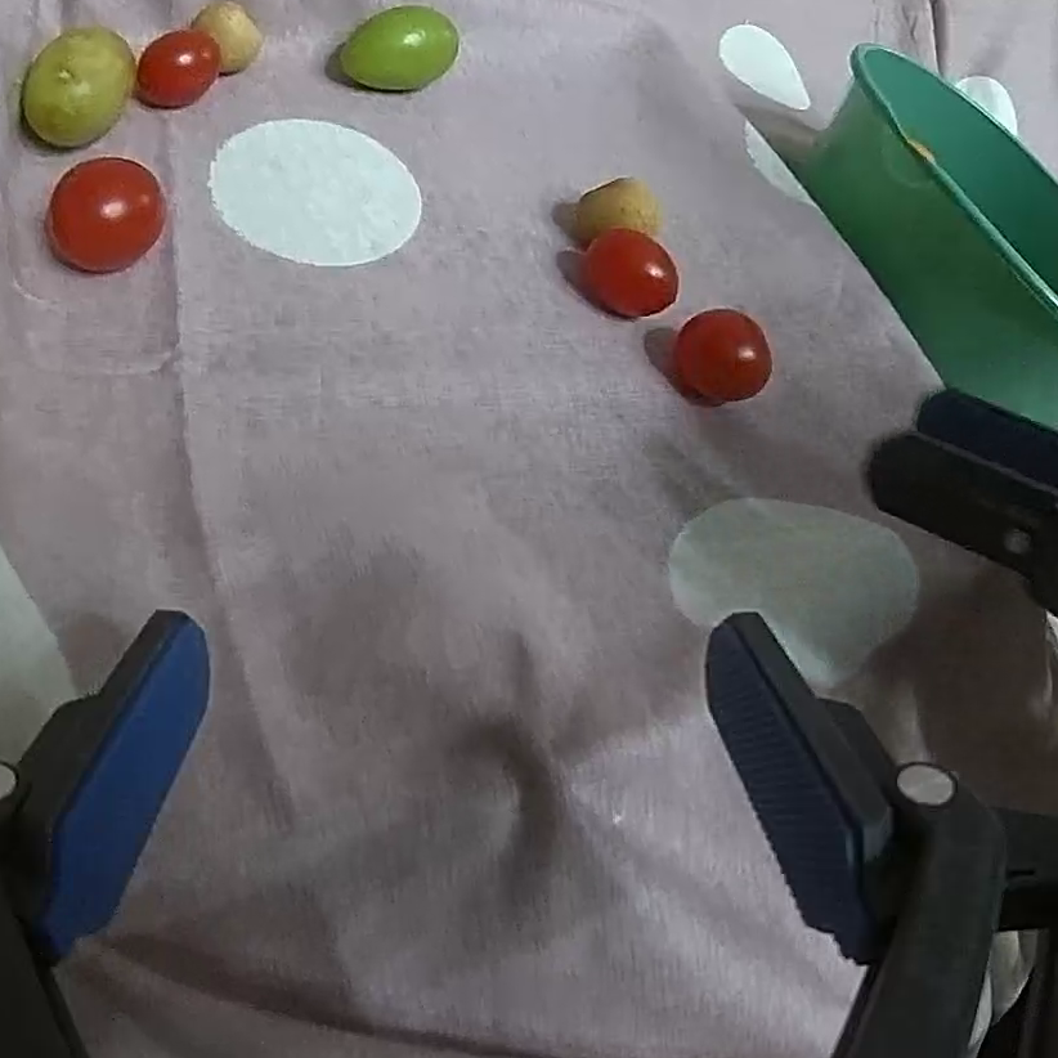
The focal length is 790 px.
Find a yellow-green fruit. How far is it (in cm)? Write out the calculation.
Pixel: (626, 201)
Edge pixels: (573, 214), (660, 205)
Apparent size = sqrt((660 - 573)**2 + (214 - 205)**2) = 87 px
Actual size ~ 2.9 cm
Distance = focal length * actual size / apparent size = 790 * 2.9 / 87 = 26.3 cm
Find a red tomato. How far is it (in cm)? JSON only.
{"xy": [103, 224], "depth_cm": 18.3}
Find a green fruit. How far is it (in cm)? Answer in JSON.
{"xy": [397, 49], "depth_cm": 26.6}
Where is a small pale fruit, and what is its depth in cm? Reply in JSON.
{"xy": [224, 21], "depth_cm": 24.4}
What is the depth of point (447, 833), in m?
0.118
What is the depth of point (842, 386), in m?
0.239
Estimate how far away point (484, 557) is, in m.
0.176
